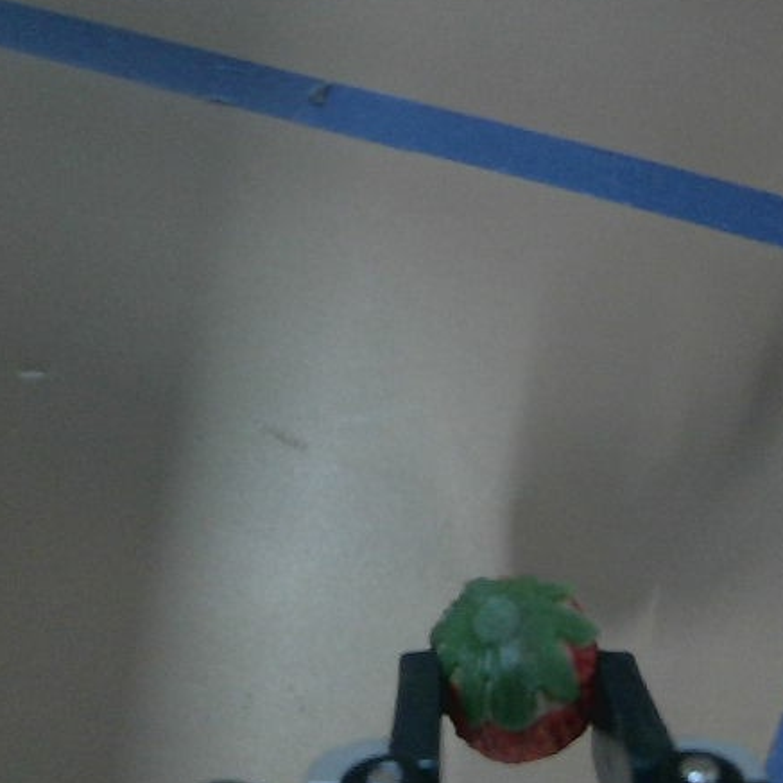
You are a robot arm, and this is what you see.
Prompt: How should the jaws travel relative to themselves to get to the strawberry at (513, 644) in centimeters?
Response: Left 0.2 cm; up 2.0 cm; back 1.9 cm.

